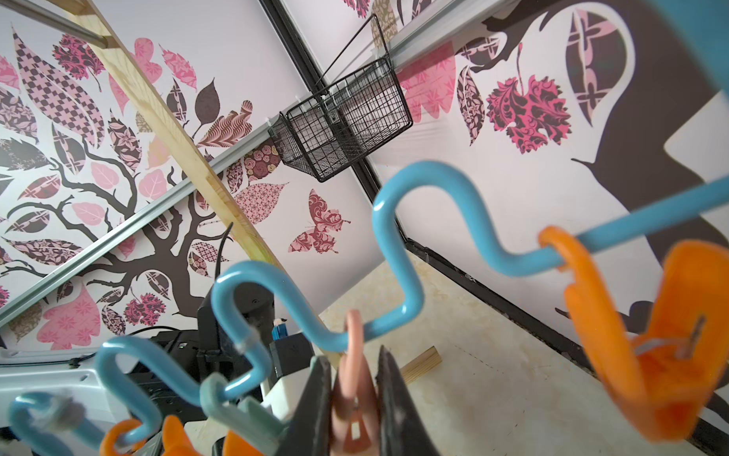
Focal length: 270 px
The pink clothespin at 353,401 is less than 4cm from camera, true?
[A] Yes [B] No
B
How far does the camera sit from pixel 476,58?
[A] 28cm [B] 16cm
A
Does pixel 95,329 fall at a range of less than 100cm from the camera?
[A] Yes [B] No
A
